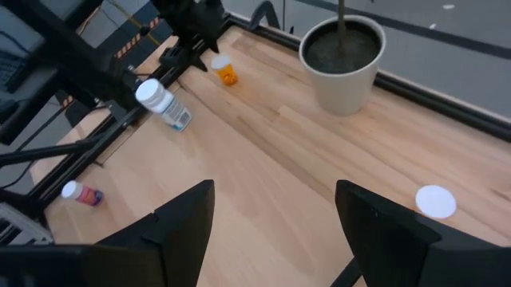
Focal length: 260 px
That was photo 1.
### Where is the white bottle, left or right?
left

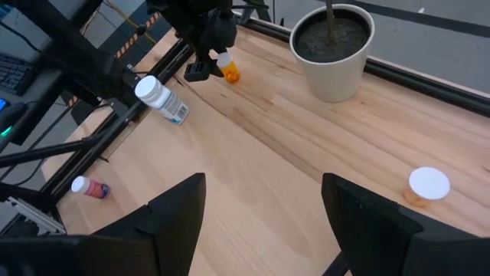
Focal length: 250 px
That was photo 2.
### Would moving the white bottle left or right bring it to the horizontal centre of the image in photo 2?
right

